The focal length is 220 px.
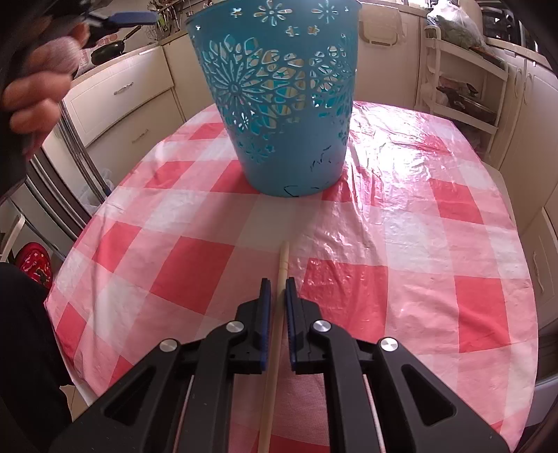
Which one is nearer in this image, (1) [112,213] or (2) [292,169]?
(2) [292,169]

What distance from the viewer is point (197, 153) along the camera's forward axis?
26.2 cm

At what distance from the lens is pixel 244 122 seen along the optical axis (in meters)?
0.13

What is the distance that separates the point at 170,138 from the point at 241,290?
1.039 ft

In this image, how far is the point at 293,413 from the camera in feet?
0.27

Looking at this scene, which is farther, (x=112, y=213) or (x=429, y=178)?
(x=112, y=213)

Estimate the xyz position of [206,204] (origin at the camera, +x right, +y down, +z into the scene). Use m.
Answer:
(-0.068, -0.027, 0.193)

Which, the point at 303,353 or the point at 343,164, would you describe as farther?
the point at 343,164

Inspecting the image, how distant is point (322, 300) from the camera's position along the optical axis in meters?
0.12

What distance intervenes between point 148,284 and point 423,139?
0.36m

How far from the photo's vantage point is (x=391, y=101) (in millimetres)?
814

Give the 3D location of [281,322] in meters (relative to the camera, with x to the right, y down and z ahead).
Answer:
(0.001, 0.052, 0.117)

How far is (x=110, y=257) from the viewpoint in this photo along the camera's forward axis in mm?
166

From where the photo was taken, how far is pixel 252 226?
0.17m

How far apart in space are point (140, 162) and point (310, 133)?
28.5 centimetres

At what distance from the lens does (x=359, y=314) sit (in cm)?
11.3

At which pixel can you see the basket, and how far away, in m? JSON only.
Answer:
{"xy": [283, 105], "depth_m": 0.114}

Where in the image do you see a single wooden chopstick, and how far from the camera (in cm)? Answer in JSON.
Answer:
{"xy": [283, 258], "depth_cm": 14.5}

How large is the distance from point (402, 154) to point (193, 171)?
0.808ft
